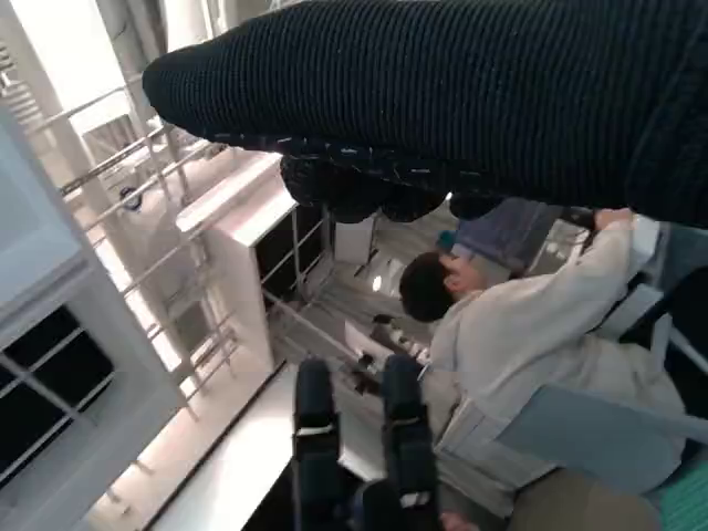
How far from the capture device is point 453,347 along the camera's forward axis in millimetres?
1056

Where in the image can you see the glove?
(465, 100)

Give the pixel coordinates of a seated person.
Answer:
(531, 344)
